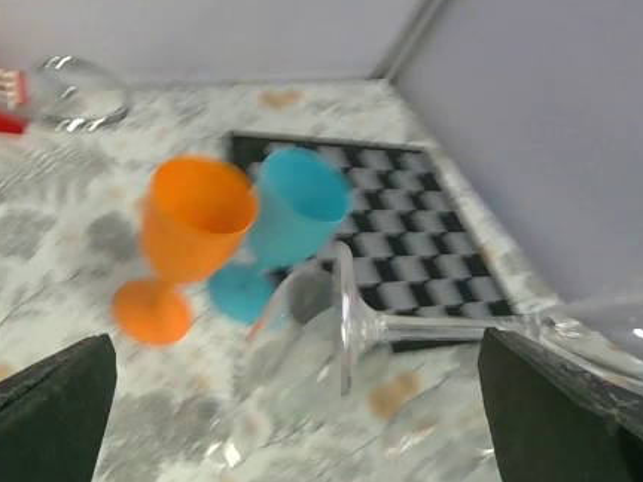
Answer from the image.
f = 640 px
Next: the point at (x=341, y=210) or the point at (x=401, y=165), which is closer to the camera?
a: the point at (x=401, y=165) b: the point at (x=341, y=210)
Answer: b
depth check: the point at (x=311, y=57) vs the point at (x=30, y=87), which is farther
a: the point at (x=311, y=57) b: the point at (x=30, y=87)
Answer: a
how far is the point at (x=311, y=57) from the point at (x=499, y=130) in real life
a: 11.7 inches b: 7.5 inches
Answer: a
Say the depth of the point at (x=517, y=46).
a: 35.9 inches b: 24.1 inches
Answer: a
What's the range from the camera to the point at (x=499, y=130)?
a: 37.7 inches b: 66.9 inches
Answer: a
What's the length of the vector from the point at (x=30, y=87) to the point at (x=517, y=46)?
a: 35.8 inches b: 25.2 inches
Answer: b
